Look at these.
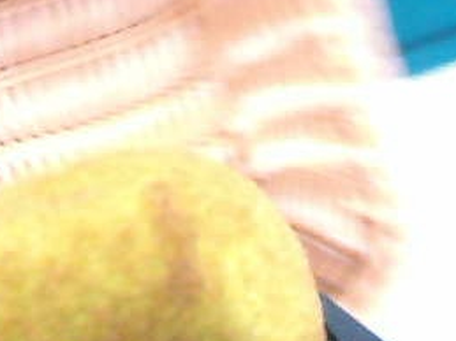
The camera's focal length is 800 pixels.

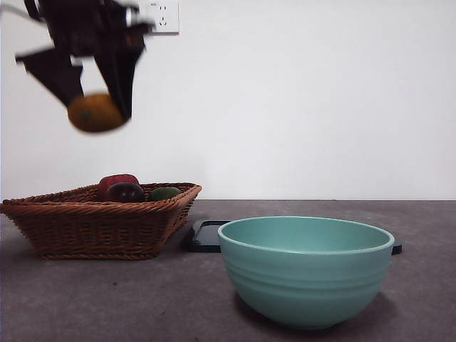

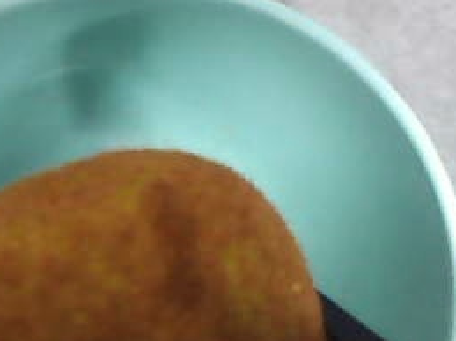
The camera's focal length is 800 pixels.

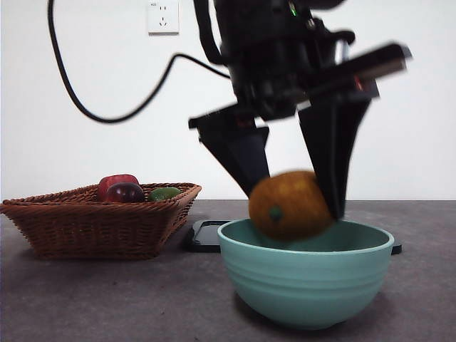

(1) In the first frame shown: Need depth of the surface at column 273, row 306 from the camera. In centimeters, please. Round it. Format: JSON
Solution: {"answer_cm": 9}
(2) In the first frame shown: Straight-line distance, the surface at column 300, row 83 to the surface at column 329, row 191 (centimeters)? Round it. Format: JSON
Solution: {"answer_cm": 3}
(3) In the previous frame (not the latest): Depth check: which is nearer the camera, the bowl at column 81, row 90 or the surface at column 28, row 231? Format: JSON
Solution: {"answer": "surface at column 28, row 231"}
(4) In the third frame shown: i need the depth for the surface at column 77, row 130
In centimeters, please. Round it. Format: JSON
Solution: {"answer_cm": 18}
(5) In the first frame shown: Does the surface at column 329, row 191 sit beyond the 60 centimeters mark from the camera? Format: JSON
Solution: {"answer": false}
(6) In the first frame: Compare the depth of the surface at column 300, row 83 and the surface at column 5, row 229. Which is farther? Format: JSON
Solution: {"answer": "surface at column 300, row 83"}
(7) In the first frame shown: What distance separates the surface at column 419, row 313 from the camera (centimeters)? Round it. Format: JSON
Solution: {"answer_cm": 31}
